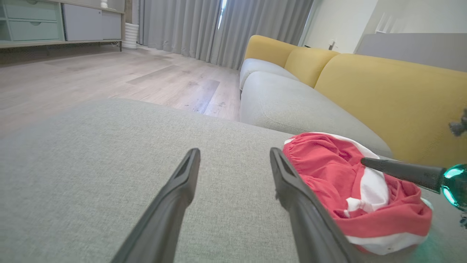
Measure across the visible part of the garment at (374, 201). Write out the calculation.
Physical size: about 17.6 cm
Edge pixels: (322, 132), (408, 246)
Apparent size = sqrt((408 - 322)^2 + (246 - 132)^2) = 143 px
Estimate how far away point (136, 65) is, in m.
2.004
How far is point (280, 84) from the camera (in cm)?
107.6
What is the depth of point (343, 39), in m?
1.831
